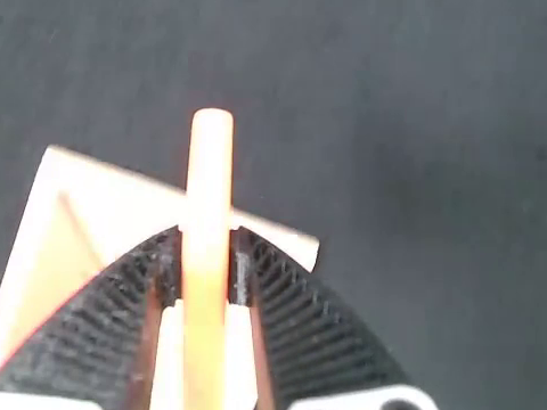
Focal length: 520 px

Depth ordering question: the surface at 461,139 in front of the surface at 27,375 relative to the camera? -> no
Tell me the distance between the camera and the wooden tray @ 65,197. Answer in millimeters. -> 216
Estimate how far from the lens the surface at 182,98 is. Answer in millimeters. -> 216
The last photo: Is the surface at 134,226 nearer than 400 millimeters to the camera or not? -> yes
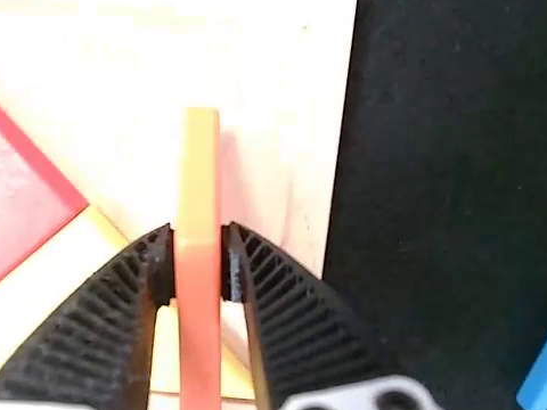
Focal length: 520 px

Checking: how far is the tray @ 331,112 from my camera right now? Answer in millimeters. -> 135
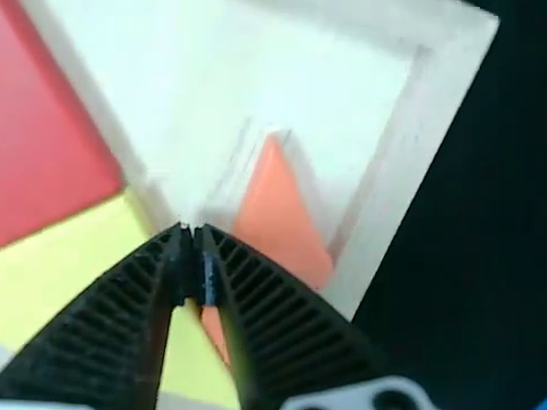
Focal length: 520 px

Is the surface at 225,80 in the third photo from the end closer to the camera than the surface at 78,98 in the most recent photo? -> no
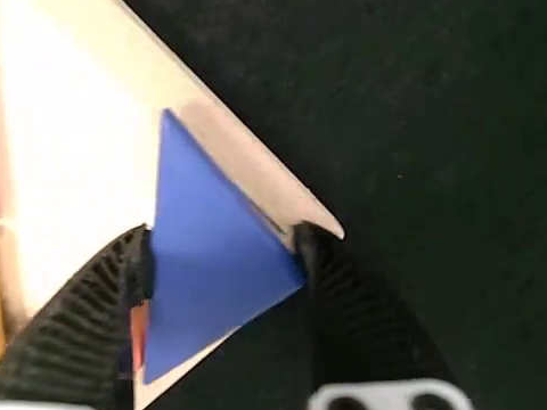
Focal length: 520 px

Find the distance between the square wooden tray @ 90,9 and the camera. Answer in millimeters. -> 110
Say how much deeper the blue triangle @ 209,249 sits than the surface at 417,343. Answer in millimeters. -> 28
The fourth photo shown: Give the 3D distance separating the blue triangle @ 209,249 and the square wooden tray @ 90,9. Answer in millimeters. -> 60
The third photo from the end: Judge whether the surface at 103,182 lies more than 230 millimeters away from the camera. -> no
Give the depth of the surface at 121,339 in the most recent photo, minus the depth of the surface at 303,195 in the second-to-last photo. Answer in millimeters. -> -32
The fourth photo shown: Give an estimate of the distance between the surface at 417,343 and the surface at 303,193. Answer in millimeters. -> 51
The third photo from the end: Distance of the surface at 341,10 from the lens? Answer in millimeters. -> 127
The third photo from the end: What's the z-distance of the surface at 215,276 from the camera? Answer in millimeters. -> 113
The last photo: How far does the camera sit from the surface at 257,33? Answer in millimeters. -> 118
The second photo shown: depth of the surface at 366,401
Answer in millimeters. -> 80
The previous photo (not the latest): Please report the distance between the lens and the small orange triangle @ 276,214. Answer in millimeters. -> 124
